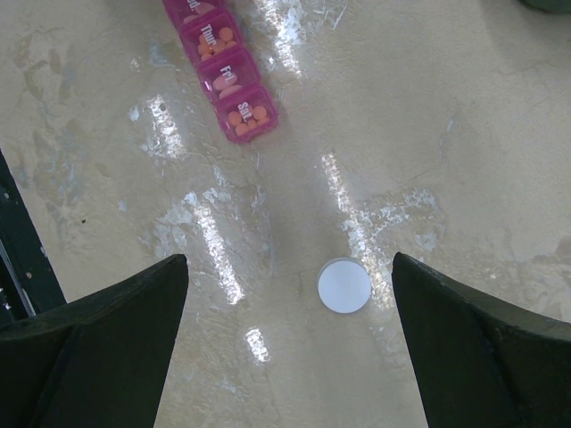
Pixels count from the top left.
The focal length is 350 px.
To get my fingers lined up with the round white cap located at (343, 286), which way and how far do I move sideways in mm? 38 mm right
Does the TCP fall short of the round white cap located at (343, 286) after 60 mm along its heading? no
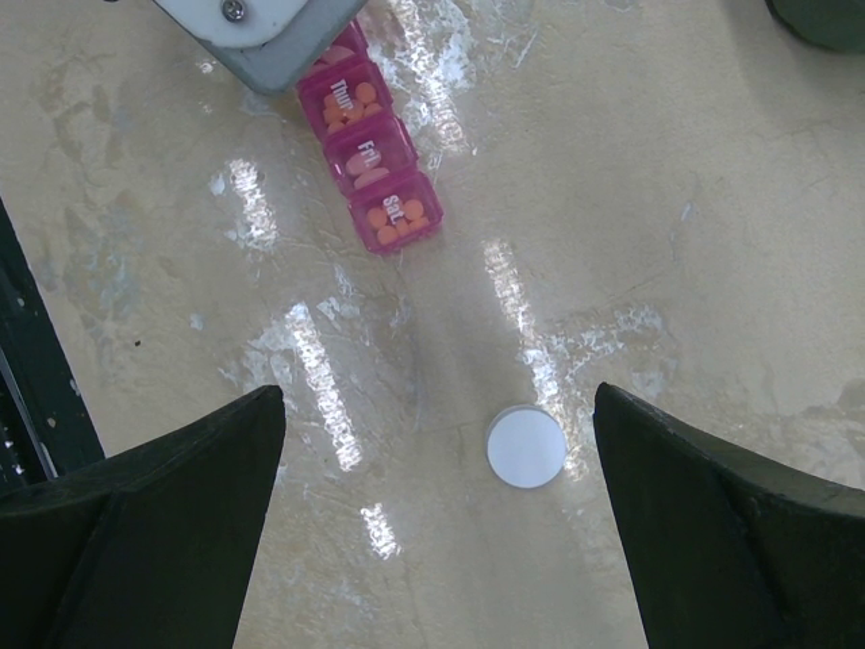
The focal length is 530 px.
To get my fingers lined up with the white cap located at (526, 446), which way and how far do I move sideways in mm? 42 mm right
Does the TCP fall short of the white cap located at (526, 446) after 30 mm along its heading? yes
